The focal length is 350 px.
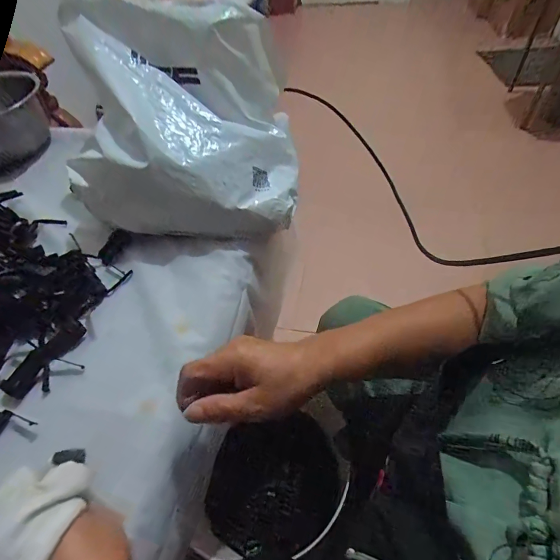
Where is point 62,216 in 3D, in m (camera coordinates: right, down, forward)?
(-0.319, -0.093, 0.516)

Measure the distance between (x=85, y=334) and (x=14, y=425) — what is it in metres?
0.101

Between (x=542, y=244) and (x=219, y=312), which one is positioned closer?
(x=219, y=312)

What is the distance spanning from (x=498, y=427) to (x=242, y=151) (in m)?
0.389

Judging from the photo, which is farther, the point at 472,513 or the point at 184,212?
the point at 184,212

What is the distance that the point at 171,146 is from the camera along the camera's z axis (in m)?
0.407

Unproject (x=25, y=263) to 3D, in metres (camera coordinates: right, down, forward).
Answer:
(-0.291, -0.019, 0.404)

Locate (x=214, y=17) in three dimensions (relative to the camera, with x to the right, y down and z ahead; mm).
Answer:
(-84, -336, 450)

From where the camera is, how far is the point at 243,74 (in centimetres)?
47.5

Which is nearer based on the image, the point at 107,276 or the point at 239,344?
the point at 239,344

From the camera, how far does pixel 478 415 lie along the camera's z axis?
0.764 feet

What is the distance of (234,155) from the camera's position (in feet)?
1.426

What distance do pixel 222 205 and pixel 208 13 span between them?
0.833 feet

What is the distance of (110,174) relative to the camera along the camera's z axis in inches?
16.35

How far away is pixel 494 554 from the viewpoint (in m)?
0.180

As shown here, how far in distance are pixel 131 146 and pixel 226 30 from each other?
7.80 inches

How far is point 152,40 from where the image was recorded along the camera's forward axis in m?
0.455

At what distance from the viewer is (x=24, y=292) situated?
1.260 ft

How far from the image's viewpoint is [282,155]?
1.565ft

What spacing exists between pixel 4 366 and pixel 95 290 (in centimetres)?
11.3

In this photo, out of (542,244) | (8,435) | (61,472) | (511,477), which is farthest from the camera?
(542,244)

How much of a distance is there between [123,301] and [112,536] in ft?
0.787

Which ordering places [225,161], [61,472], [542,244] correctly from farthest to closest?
[542,244] → [225,161] → [61,472]
